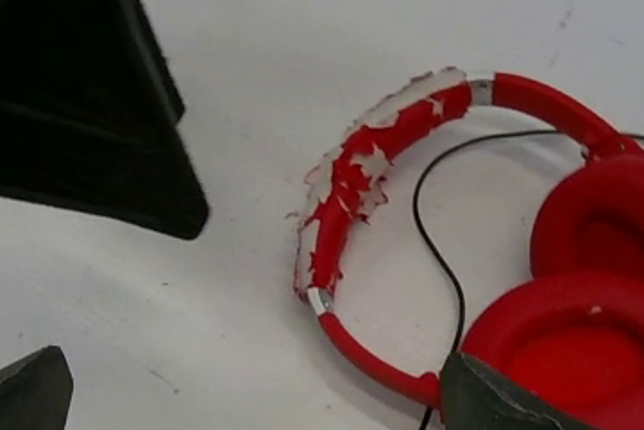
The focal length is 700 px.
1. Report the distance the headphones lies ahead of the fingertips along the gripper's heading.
About 82 mm
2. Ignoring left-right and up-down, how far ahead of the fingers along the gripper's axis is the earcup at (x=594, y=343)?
About 74 mm
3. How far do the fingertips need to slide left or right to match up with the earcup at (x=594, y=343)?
126 mm to the right
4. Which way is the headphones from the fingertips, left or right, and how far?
138 mm to the right
